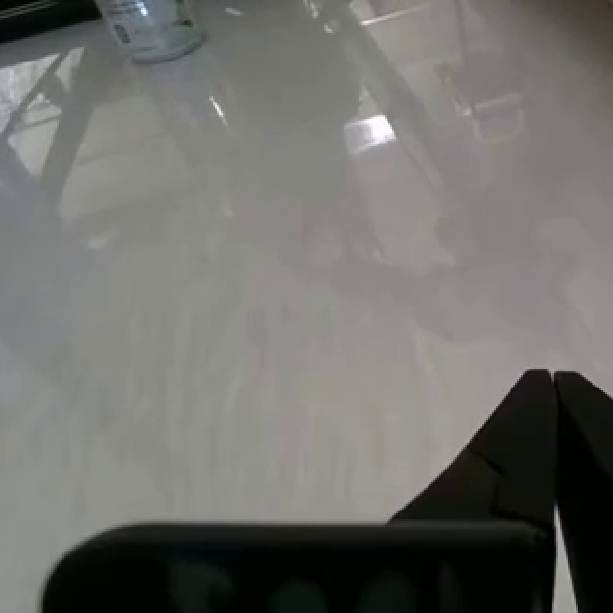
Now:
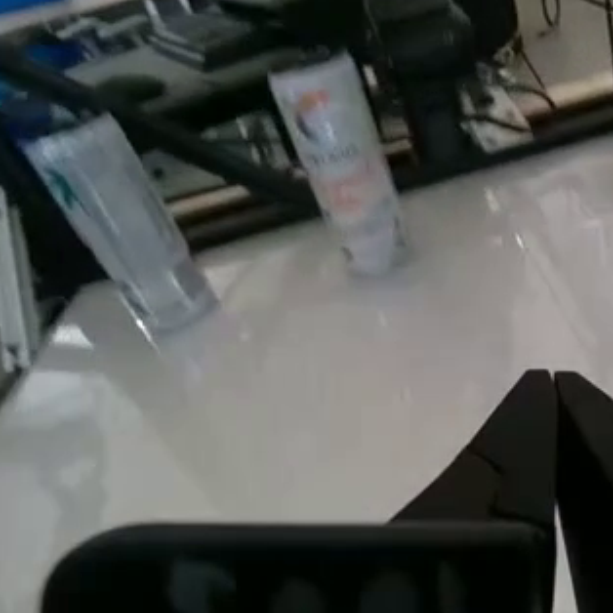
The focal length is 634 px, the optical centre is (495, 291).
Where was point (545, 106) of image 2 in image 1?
out of view
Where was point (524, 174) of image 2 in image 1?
out of view
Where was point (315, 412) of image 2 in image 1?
[75, 184]
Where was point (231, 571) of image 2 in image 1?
on the gripper
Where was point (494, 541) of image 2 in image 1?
on the gripper
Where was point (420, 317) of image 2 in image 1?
[206, 94]
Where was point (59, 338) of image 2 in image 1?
out of view
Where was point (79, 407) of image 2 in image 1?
out of view
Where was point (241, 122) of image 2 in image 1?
out of view
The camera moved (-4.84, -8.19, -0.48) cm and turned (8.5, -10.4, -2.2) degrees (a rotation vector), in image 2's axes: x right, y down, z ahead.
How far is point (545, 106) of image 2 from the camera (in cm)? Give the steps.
In image 1: out of view, so can't triangulate
Estimated depth ≈ 62.4 cm
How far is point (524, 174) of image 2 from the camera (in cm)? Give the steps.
In image 1: out of view, so can't triangulate
Estimated depth ≈ 56.8 cm
